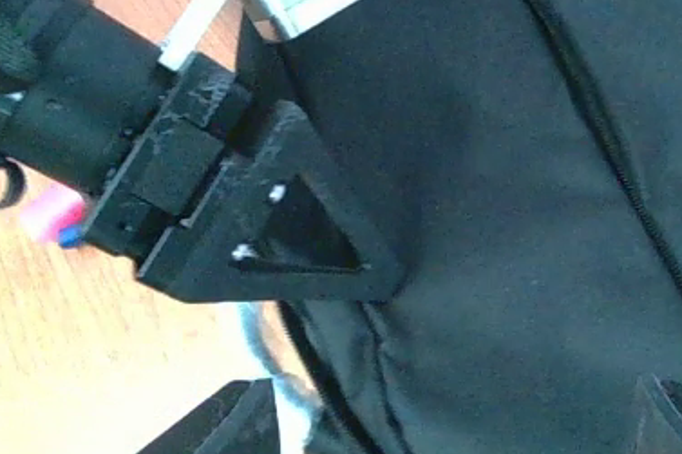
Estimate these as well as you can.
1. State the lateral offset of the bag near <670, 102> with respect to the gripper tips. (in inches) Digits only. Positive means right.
3.1
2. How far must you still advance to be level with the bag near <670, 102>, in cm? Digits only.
17.5
